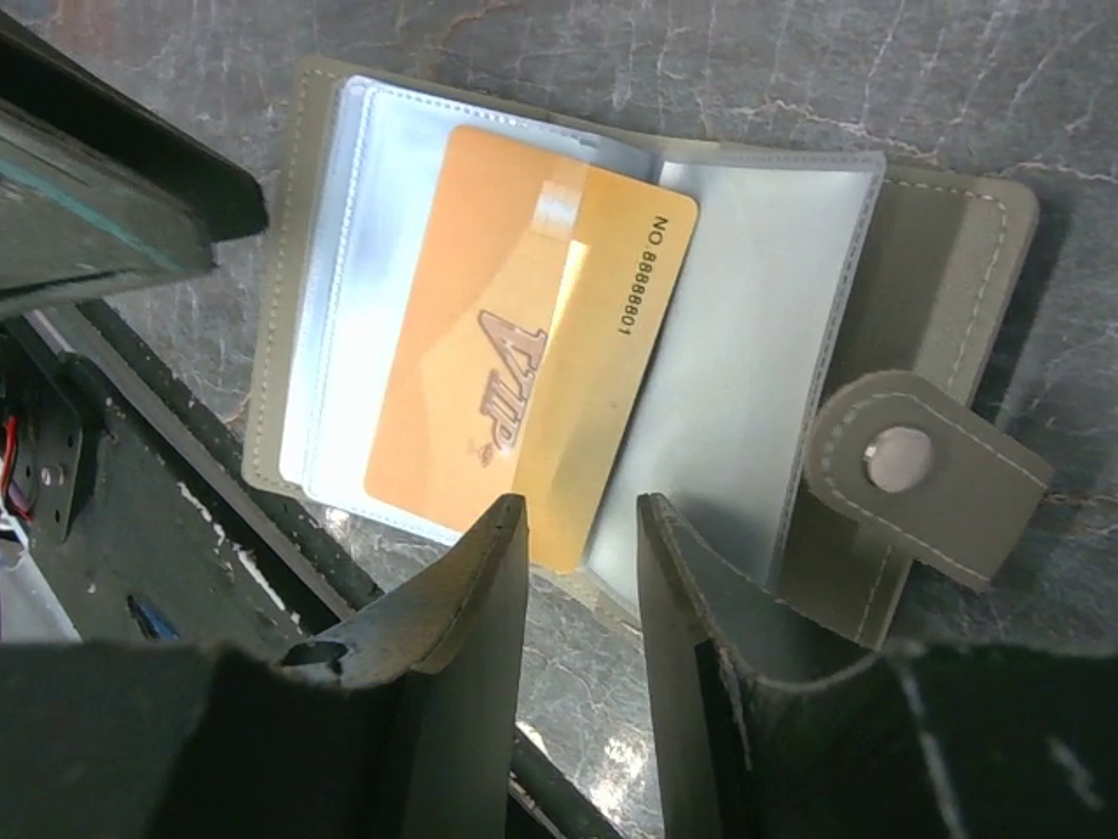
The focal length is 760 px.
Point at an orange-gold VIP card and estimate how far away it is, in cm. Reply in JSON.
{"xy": [558, 236], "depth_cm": 15.4}
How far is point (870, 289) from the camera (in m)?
0.134
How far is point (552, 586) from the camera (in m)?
0.184
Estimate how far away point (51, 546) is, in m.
0.361
